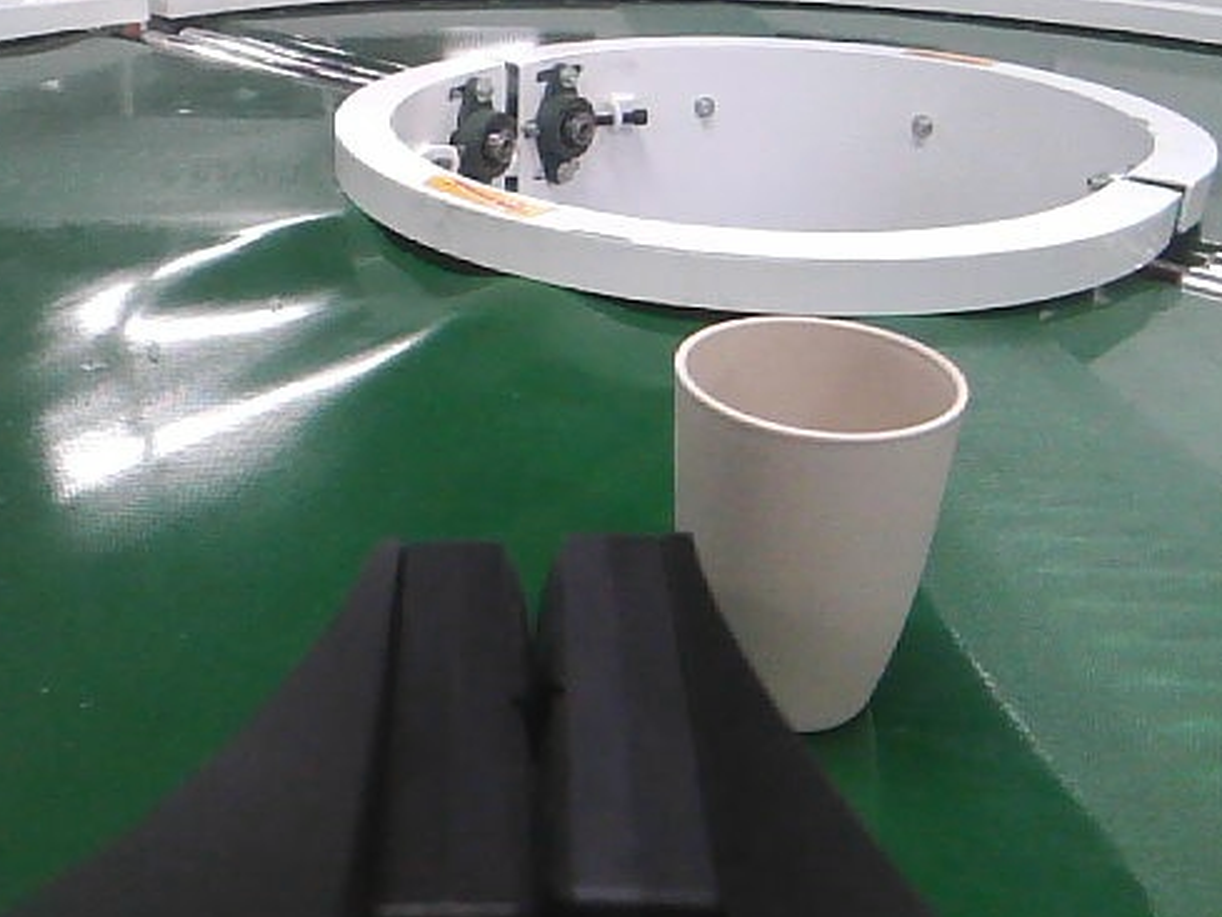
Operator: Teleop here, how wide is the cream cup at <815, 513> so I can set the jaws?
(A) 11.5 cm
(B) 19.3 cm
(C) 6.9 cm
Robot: C
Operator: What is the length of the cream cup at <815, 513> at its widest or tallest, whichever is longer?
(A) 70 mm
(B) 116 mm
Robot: B
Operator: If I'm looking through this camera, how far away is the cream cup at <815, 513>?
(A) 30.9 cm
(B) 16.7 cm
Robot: A
